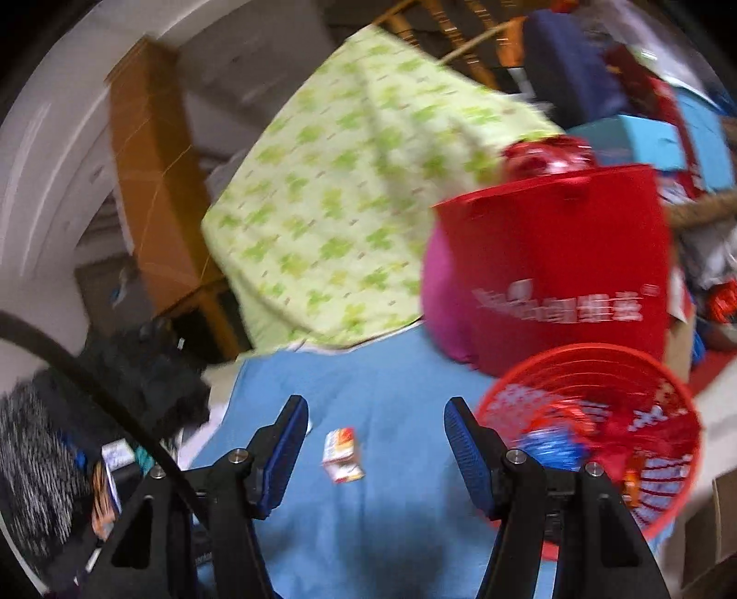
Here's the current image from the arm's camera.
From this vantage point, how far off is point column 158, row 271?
1060 millimeters
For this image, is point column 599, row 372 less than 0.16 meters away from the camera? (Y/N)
N
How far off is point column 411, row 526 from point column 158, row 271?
1428 millimeters
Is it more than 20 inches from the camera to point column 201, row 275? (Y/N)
Y
